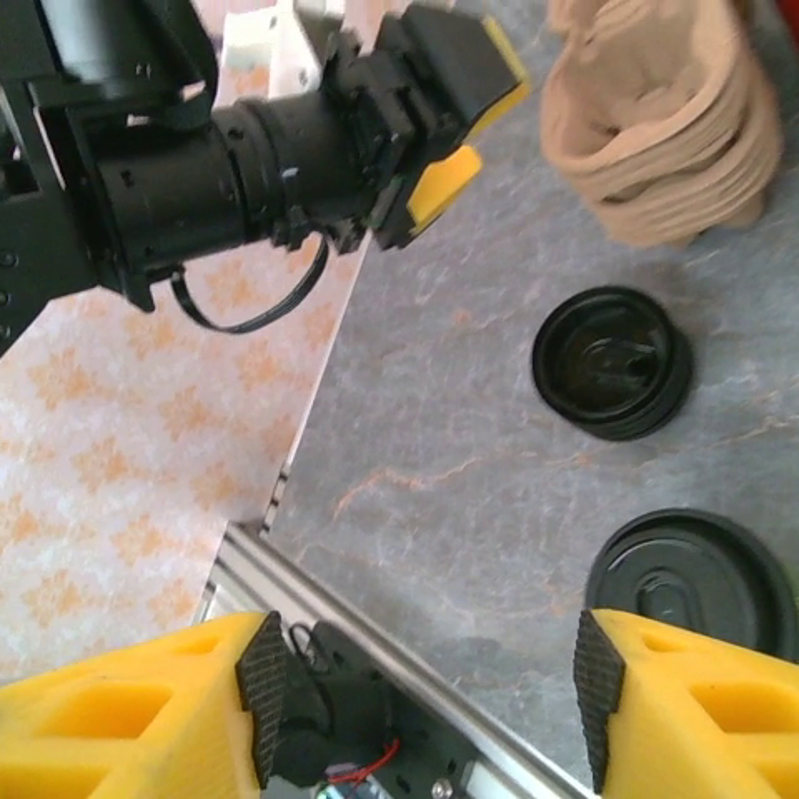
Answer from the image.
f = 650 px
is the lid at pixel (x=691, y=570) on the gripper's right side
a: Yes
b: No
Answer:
a
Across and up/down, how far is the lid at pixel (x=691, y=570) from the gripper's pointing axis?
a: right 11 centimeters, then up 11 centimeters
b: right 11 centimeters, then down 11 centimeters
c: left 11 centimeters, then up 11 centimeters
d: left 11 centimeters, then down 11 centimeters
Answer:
b
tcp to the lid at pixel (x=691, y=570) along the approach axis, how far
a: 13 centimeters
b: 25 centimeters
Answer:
a
